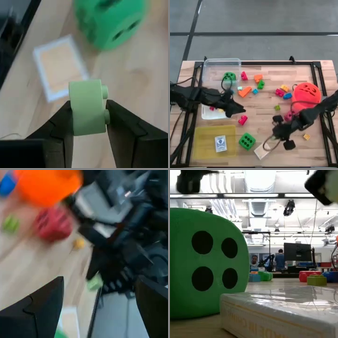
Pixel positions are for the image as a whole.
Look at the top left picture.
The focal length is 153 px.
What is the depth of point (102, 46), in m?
0.224
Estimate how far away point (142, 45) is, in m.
0.250
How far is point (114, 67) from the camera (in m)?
0.244
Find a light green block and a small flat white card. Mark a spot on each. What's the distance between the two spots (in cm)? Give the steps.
Light green block: pixel (87, 113), depth ≈ 8.8 cm
Small flat white card: pixel (59, 66), depth ≈ 23.3 cm
Difference across the image ≈ 5.5 cm
Depth difference = 23.3 - 8.8 = 14.5 cm
Total distance = √(difference across the image² + depth difference²) = √(5.5² + 14.5²) = 15.5 cm
